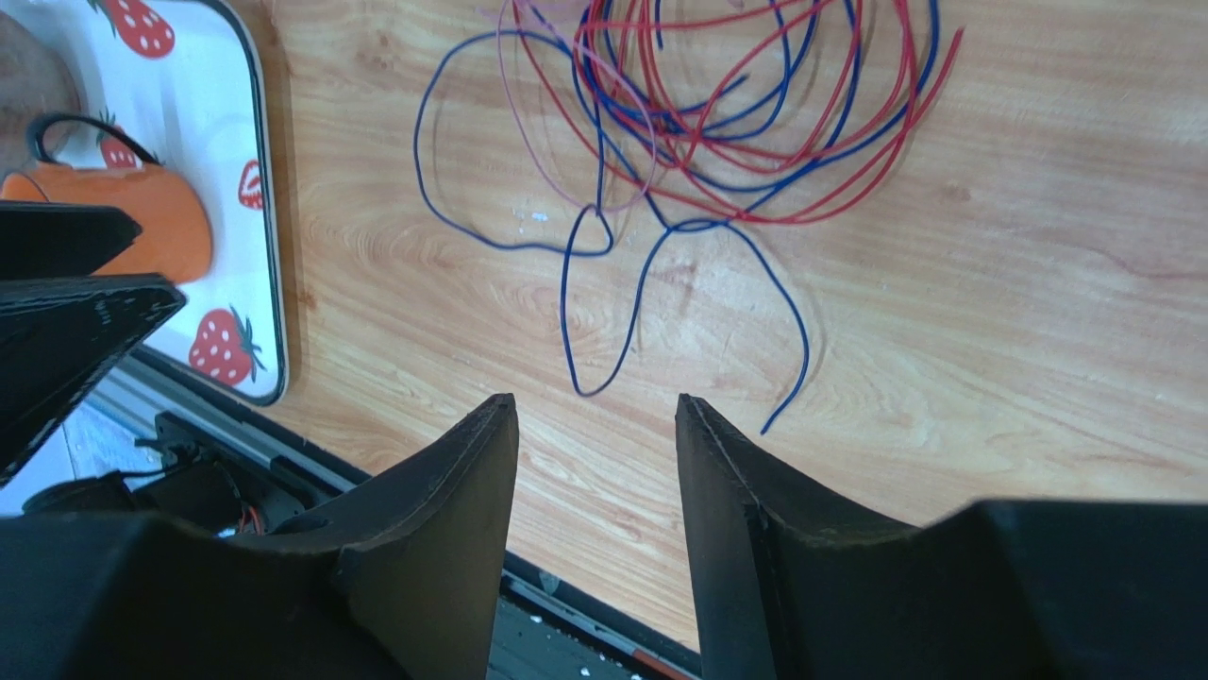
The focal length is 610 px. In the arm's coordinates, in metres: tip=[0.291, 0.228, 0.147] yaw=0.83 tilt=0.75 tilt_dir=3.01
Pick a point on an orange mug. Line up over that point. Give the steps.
Orange mug: at (153, 195)
Spot straight below the gripper: (742, 298)
Error right in the image ≈ -0.383 m
Error up in the image ≈ 0.041 m
Image right, in the arm's axes = (cos(yaw), sin(yaw)) = (cos(0.83), sin(0.83)) = (0.675, 0.738)
Image up, in the arm's axes = (-sin(yaw), cos(yaw)) = (-0.738, 0.675)
Move = error right * image right + error up * image up = -0.383 * (0.675, 0.738) + 0.041 * (-0.738, 0.675) = (-0.289, -0.255) m
Target = tip + move = (0.291, 0.228) + (-0.289, -0.255) = (0.002, -0.027) m
Distance to move = sqrt((-0.289)^2 + (-0.255)^2) = 0.385 m
Already lined up (within 0.02 m)? 0.385 >= 0.02, so no
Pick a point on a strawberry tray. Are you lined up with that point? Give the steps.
Strawberry tray: at (161, 59)
Spot straight below the gripper: (742, 298)
Error right in the image ≈ -0.391 m
Error up in the image ≈ 0.126 m
Image right, in the arm's axes = (cos(yaw), sin(yaw)) = (cos(0.83), sin(0.83)) = (0.675, 0.738)
Image up, in the arm's axes = (-sin(yaw), cos(yaw)) = (-0.738, 0.675)
Move = error right * image right + error up * image up = -0.391 * (0.675, 0.738) + 0.126 * (-0.738, 0.675) = (-0.357, -0.204) m
Target = tip + move = (0.291, 0.228) + (-0.357, -0.204) = (-0.066, 0.024) m
Distance to move = sqrt((-0.357)^2 + (-0.204)^2) = 0.411 m
Lined up (within 0.02 m)? 0.411 >= 0.02, so no
